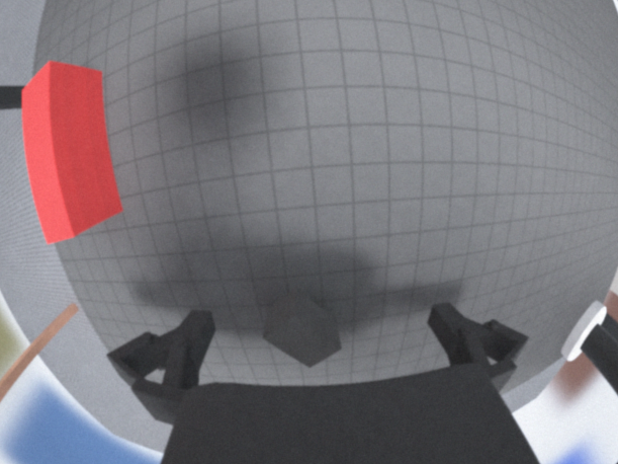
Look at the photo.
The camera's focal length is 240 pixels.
Q1. Distance of the block at 68,150 from the lens (cm)?
A1. 5.4 centimetres

Q2. I need to know which of the spot at pixel 208,306 and the spot at pixel 296,176 is farther from the camera.
A2. The spot at pixel 208,306

Q3. camera to the spot at pixel 350,125 distance pls
I need it in cm.
A3. 8.1 centimetres

Q4. At what distance from the camera does the spot at pixel 480,192 appear (cm)?
A4. 9.1 centimetres

